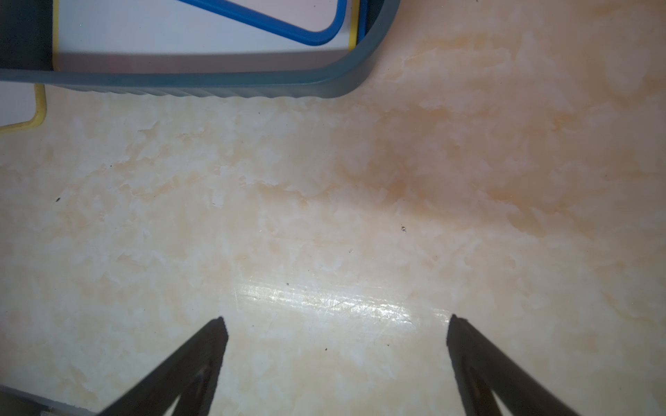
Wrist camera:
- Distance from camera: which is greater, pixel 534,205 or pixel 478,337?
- Pixel 534,205.
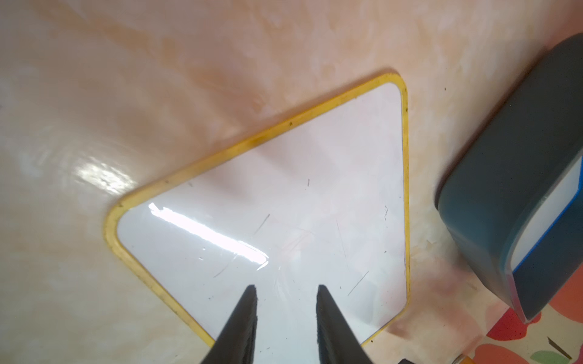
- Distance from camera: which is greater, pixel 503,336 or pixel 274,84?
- Pixel 503,336.
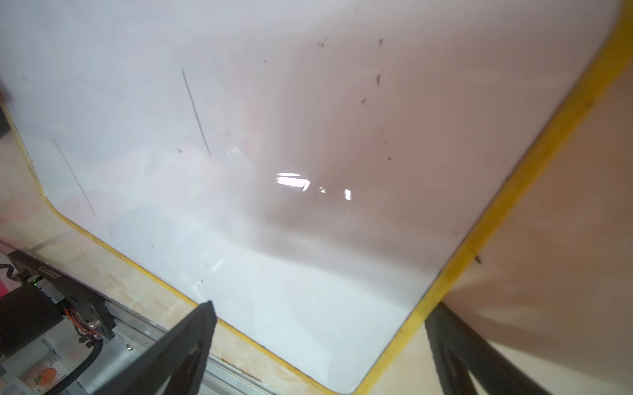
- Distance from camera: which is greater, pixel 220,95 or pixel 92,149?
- Pixel 92,149.
